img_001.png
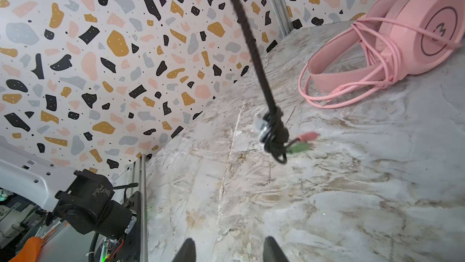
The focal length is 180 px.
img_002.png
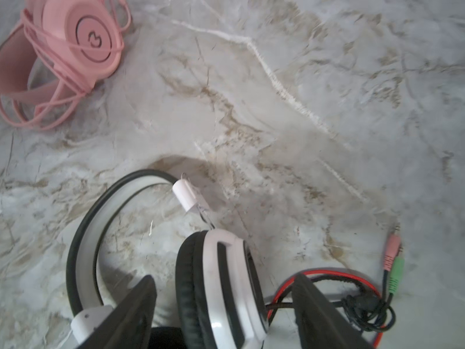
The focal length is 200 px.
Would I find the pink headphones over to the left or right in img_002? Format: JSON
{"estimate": "left"}
